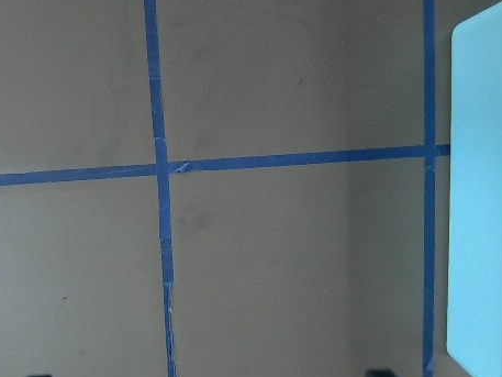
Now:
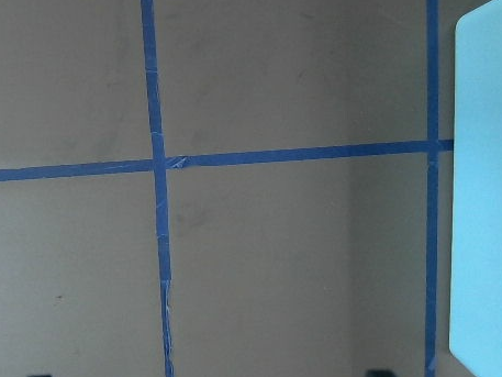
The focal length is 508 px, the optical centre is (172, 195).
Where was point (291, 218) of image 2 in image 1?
[291, 221]
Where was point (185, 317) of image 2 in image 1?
[187, 318]
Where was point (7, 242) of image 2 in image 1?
[13, 244]
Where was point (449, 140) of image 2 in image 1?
[446, 145]
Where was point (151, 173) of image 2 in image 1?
[154, 177]
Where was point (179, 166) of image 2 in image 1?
[182, 170]
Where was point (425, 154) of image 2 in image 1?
[422, 159]
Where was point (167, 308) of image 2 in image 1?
[170, 309]
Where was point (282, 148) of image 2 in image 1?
[283, 153]
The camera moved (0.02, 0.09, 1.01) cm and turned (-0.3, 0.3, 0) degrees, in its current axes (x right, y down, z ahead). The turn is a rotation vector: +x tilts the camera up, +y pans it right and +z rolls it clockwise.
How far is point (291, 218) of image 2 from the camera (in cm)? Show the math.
Match in image 1: (291, 221)
Lens distortion: small
With the camera's turn undone = (291, 221) rotated by (0.3, -0.3, 0) degrees = (288, 218)
Parallax in x = 288 - 291 = -3 px, too small to triangulate
Depth ≈ 44.2 cm
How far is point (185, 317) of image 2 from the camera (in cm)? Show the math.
Match in image 1: (187, 318)
Lens distortion: small
With the camera's turn undone = (187, 318) rotated by (0.3, -0.3, 0) degrees = (184, 315)
Parallax in y = 315 - 317 = -2 px, too small to triangulate
Depth ≈ 45.1 cm
